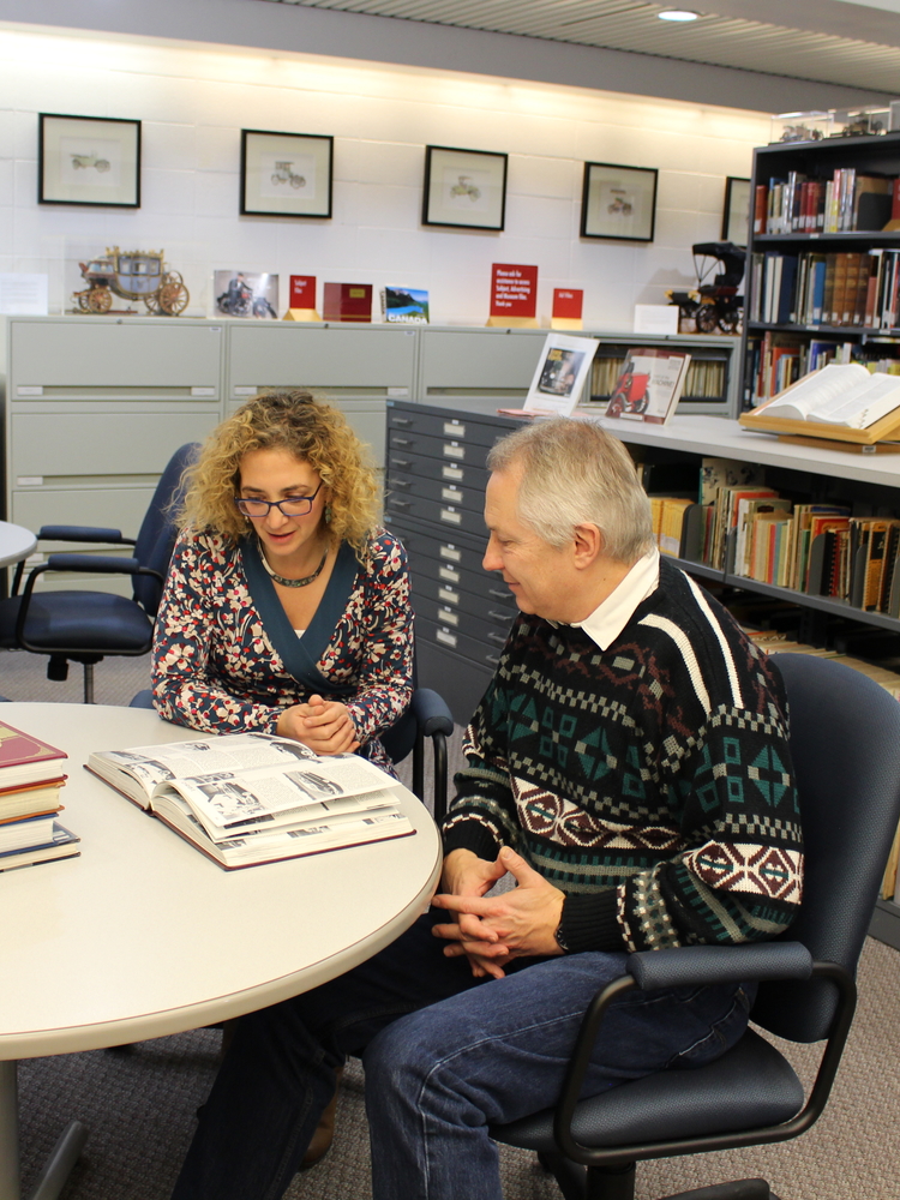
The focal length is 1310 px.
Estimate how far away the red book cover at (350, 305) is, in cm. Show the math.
Opposite edges: (322, 302), (372, 302)
True span ≈ 23.5 cm
Span in the image = 372 − 322 = 50 px
Depth = focal length × true span / span in the image = 1310 × 23.5 / 50 = 615.7 cm
